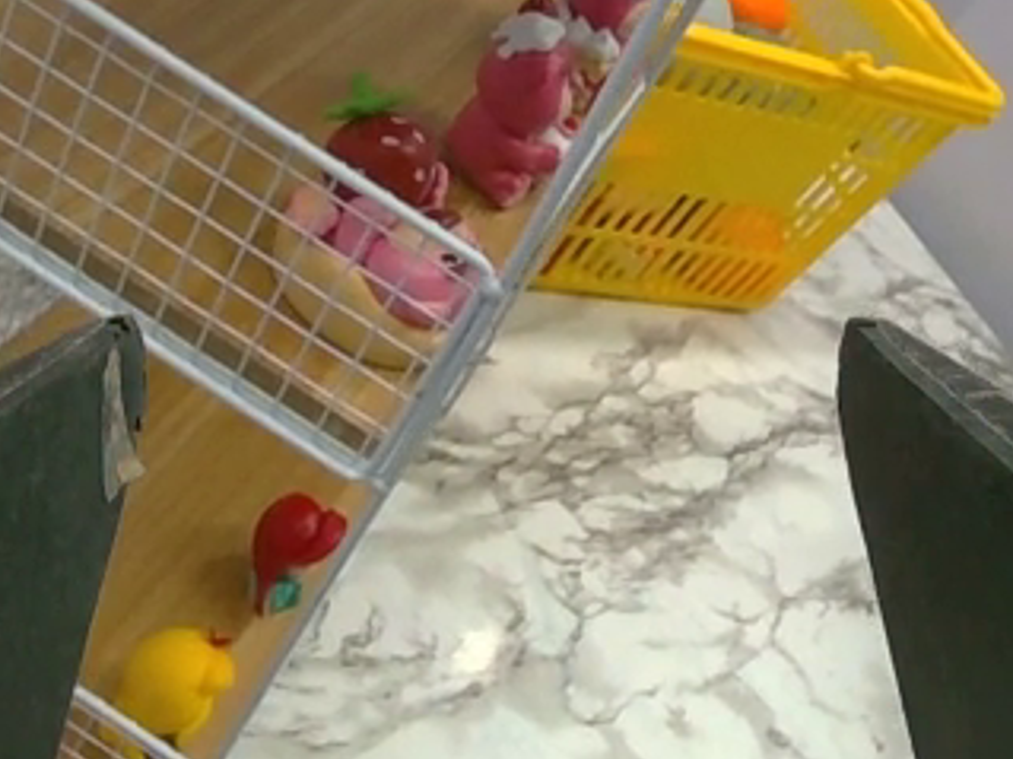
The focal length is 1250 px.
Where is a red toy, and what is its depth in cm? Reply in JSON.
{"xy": [506, 141], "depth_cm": 41.1}
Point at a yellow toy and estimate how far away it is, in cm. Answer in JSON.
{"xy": [173, 681], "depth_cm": 44.2}
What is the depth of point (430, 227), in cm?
28.1
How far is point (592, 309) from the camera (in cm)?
84.7
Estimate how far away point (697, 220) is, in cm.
81.8
